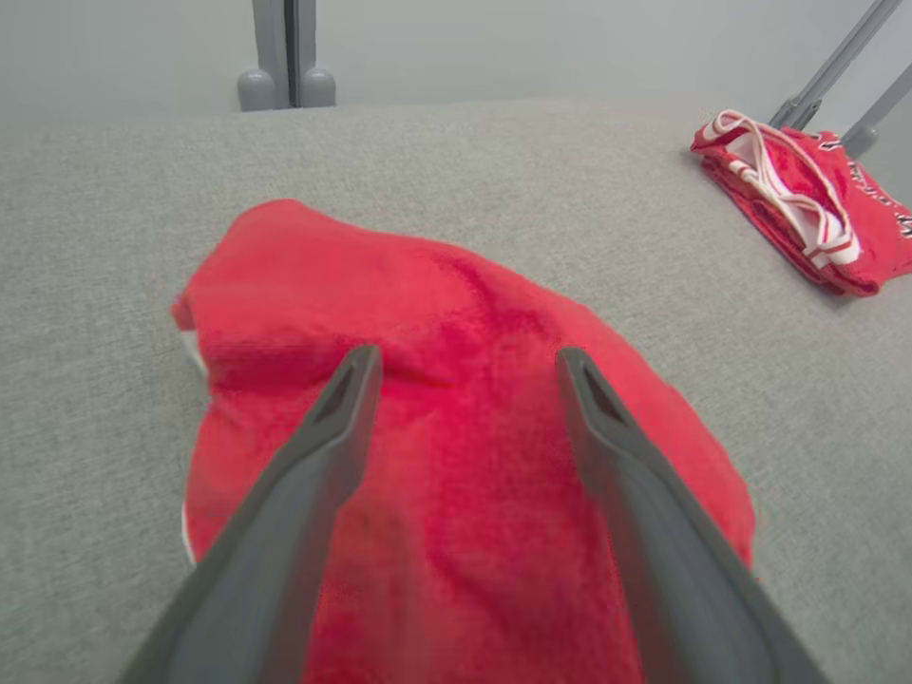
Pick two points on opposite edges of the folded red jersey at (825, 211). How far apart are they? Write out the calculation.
True size ≈ 16.5 cm
Opposite edges: (726, 110), (891, 279)
Size in the image = √((891 - 726)² + (279 - 110)²) = 236 px
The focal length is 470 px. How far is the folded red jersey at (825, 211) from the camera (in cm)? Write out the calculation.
Depth = focal length × true size / size in the image = 470 × 16.5 / 236 = 32.9 cm
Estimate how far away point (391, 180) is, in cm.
26.5
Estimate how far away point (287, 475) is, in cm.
7.0
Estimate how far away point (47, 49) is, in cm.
40.8
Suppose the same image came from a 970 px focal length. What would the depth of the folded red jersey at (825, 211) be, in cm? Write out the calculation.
Depth = focal length × true size / size in the image = 970 × 16.5 / 236 = 67.8 cm
